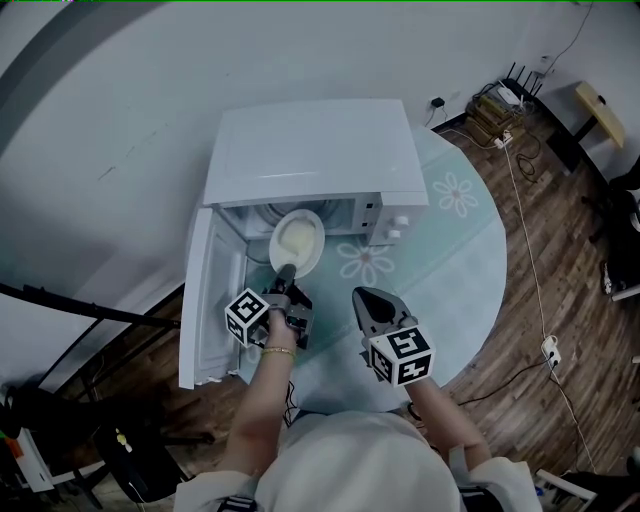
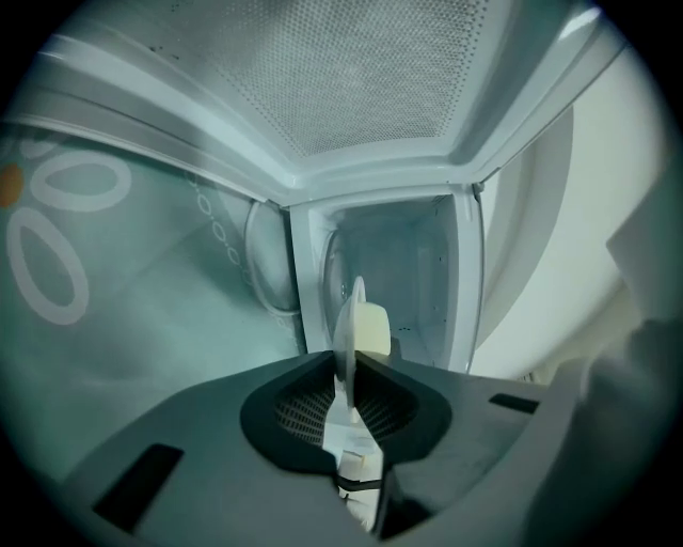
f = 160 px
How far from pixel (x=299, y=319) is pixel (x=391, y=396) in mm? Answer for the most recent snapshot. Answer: About 214 mm
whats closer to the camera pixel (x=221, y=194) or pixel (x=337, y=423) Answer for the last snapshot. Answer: Pixel (x=221, y=194)
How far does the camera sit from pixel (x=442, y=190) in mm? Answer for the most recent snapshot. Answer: About 157 mm
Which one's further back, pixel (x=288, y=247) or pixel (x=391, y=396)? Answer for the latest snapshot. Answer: Pixel (x=288, y=247)
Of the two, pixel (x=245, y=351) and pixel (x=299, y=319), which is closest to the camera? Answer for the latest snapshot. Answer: Pixel (x=245, y=351)
